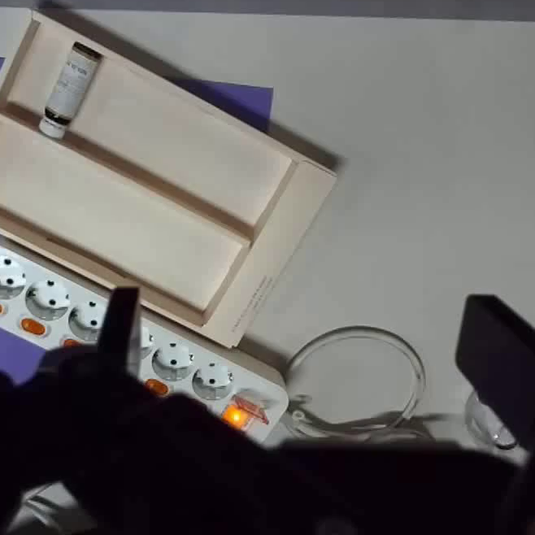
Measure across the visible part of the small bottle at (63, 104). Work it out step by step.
Physical span ≈ 7.9 cm
Edges: (48, 136), (90, 49)
Span in the image = √((90 − 48)² + (136 − 49)²) = 97 px
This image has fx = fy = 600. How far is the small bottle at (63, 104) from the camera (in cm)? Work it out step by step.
Depth = focal length × physical span / span in the image = 600 × 7.9 / 97 = 48.9 cm
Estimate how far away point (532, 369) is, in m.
0.128
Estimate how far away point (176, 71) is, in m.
0.497
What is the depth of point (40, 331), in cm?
53.4
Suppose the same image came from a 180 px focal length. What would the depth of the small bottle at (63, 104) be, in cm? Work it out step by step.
Depth = focal length × physical span / span in the image = 180 × 7.9 / 97 = 14.7 cm
